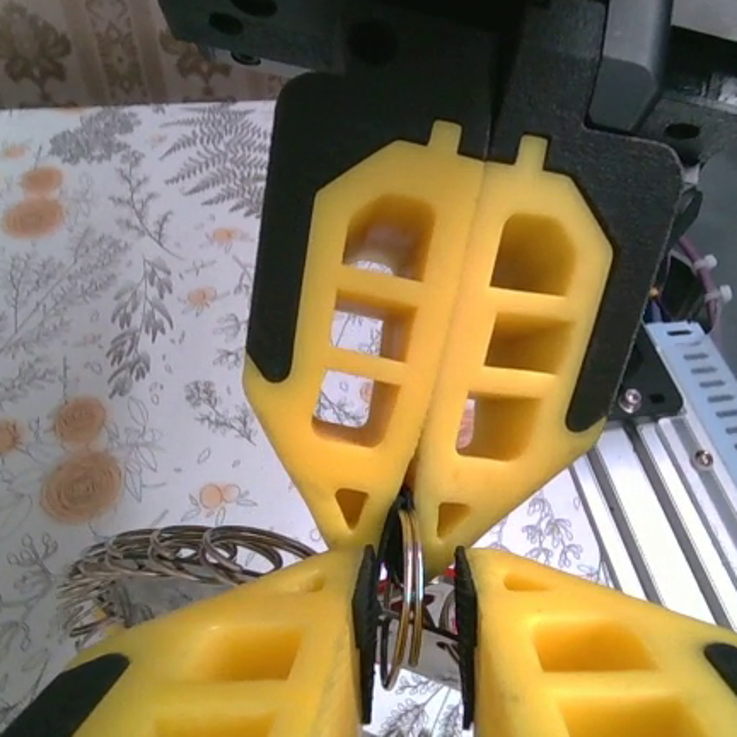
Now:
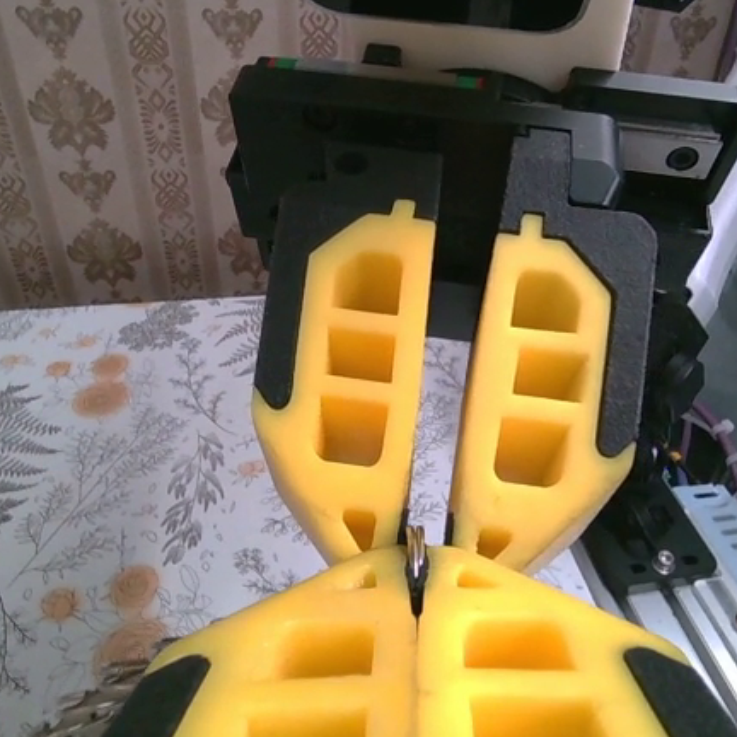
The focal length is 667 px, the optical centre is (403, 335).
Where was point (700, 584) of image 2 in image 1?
[664, 422]
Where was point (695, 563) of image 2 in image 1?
[661, 402]
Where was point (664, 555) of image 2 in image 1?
[631, 394]
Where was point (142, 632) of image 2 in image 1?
[90, 464]
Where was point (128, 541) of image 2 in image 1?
[71, 372]
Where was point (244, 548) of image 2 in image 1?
[196, 380]
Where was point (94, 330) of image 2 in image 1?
[21, 138]
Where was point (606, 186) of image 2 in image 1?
moved
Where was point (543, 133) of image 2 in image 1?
moved
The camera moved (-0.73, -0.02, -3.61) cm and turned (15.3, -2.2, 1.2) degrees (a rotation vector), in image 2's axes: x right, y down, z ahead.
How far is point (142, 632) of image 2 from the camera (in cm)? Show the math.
In image 1: (90, 464)
Lens distortion: small
Without the rotation = (90, 464) rotated by (-15.3, 2.2, -1.2) degrees = (98, 667)
Disparity in x = 98 - 142 = -44 px
Pixels from centre = 98 - 403 = -305 px
Depth = (focal length × move right - pixels from centre × move ahead) / disparity = (667 × (-0.73) - (-305) × (-3.61)) / (-44) = (-486.91 - 1101.05) / (-44) = -1587.96 / (-44) = 36.1 cm
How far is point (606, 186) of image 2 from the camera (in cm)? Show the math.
In image 1: it moved, so can't triangulate
Estimated depth ≈ 11.1 cm
